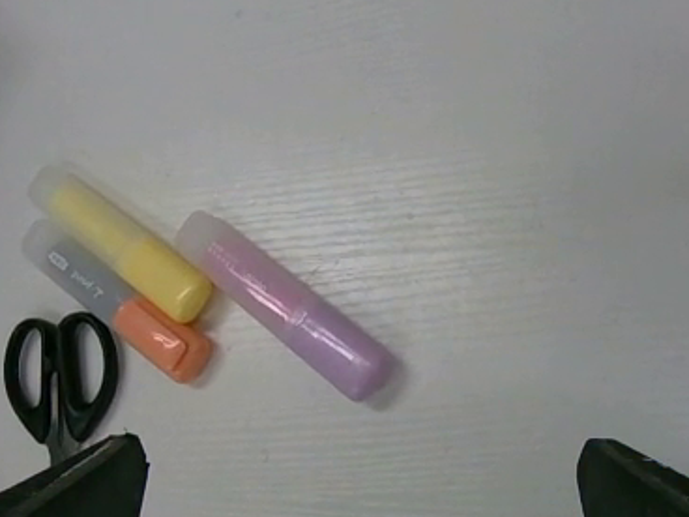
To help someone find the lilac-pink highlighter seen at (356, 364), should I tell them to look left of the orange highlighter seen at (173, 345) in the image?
no
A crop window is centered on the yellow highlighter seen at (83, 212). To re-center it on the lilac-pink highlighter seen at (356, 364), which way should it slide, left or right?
right
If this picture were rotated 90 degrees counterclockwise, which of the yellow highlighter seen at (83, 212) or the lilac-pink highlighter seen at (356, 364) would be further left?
the yellow highlighter
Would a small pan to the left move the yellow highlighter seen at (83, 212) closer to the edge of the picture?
no
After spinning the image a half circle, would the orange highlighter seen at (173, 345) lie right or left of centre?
right
